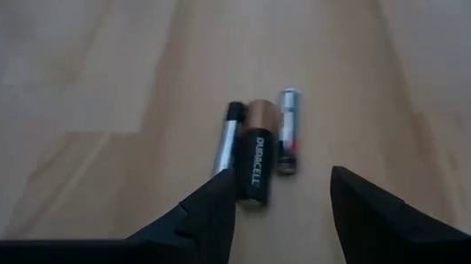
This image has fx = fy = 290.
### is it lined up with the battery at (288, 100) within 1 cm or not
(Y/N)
N

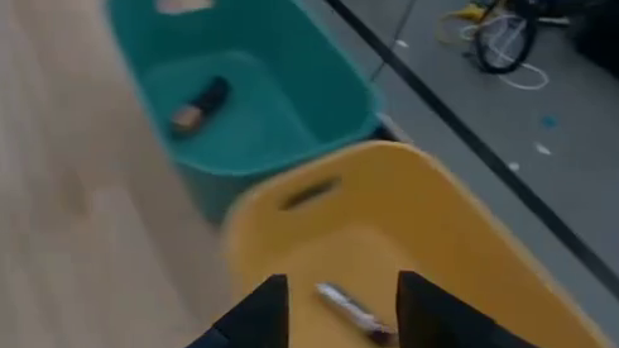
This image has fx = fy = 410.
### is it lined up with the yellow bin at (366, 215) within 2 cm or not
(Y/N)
N

